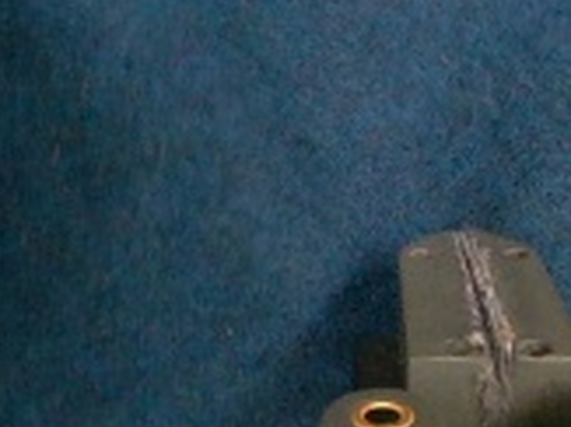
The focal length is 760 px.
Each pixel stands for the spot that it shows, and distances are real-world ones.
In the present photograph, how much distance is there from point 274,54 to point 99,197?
32 mm

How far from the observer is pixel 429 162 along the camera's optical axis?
0.115 meters

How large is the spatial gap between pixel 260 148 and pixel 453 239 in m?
0.031

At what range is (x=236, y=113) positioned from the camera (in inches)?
4.38

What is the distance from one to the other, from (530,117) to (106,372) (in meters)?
0.074

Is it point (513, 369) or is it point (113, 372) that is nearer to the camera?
point (513, 369)

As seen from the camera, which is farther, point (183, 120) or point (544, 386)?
point (183, 120)

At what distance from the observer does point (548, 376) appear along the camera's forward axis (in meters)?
0.075

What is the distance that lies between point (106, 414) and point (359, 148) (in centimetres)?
5.3

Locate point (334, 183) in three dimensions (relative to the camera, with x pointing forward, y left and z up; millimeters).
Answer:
(114, -8, 4)

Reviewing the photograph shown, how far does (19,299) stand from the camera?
111 mm

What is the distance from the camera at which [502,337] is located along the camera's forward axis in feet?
0.258

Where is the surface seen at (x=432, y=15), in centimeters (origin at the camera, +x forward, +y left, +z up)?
(11.2, -2.2, 2.9)

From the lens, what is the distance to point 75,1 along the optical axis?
106 millimetres

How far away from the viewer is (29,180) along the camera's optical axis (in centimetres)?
11.0

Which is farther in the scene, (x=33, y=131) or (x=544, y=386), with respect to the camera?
(x=33, y=131)

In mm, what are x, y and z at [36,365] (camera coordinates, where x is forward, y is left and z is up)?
(112, 34, -22)

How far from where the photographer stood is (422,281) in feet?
0.301

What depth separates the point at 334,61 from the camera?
4.39 inches

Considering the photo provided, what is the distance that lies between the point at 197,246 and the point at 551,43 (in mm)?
62
